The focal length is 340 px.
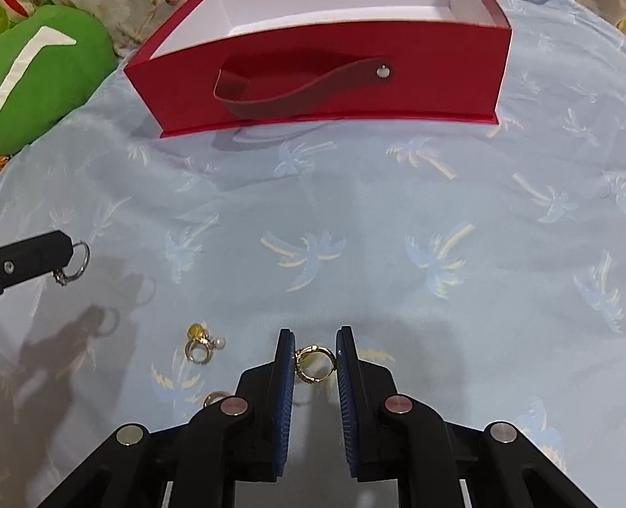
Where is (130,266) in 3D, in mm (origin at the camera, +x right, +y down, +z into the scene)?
(-130, 9, 220)

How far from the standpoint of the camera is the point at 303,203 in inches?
8.82

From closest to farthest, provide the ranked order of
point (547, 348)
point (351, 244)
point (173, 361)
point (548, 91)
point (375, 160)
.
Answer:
point (547, 348)
point (173, 361)
point (351, 244)
point (375, 160)
point (548, 91)

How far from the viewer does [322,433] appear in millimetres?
140

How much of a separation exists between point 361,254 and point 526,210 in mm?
115

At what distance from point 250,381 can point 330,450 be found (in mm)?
71

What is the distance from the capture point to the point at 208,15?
363 mm

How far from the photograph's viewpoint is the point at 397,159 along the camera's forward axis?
23.5 cm

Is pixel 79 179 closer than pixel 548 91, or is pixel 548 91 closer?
pixel 548 91

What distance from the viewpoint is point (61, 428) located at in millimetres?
154

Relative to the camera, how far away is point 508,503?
0.045 metres

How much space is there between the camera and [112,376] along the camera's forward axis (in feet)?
0.565

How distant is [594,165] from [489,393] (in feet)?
0.701

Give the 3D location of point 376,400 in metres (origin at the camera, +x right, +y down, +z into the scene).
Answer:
(0.016, 0.038, 0.083)

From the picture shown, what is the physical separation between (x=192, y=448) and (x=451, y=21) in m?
0.261

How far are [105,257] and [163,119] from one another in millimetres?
156

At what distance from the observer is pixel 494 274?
17.0cm

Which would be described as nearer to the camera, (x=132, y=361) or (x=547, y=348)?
(x=547, y=348)

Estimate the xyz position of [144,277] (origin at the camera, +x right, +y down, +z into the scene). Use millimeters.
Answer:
(-114, 15, 212)

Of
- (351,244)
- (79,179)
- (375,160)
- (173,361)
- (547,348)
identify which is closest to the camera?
(547,348)

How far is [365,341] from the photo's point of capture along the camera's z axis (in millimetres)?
163

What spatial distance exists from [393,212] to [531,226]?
0.091 m

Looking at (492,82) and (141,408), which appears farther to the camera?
(492,82)
